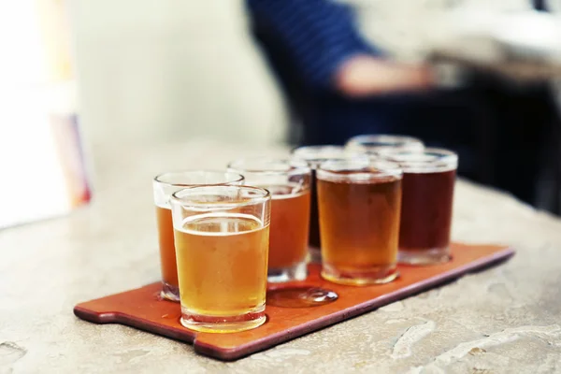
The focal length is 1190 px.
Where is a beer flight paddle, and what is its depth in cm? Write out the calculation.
Pixel: (283, 318)
Edge pixels: (81, 318), (511, 254)
Span in pixels = √((511 - 81)² + (318 - 254)²) = 435 px
True span ≈ 29.7 cm
Depth = focal length × true span / span in pixels = 1190 × 29.7 / 435 = 81.2 cm
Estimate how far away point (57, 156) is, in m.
1.126
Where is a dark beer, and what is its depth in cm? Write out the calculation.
Pixel: (426, 205)
Edge pixels: (423, 263), (429, 149)
Span in pixels = √((429 - 423)² + (263 - 149)²) = 114 px
True span ≈ 8.9 cm
Depth = focal length × true span / span in pixels = 1190 × 8.9 / 114 = 92.9 cm
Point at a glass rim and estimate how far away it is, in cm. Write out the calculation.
Pixel: (220, 204)
Edge pixels: (169, 198), (270, 195)
Span in pixels = √((270 - 169)² + (198 - 195)²) = 101 px
True span ≈ 6.6 cm
Depth = focal length × true span / span in pixels = 1190 × 6.6 / 101 = 77.8 cm
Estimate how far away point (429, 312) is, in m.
0.832
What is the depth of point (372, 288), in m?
0.859
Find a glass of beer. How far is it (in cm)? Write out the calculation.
Pixel: (222, 256)
Edge pixels: (220, 187), (223, 331)
Span in pixels = √((223 - 220)² + (331 - 187)²) = 144 px
True span ≈ 9.3 cm
Depth = focal length × true span / span in pixels = 1190 × 9.3 / 144 = 76.9 cm
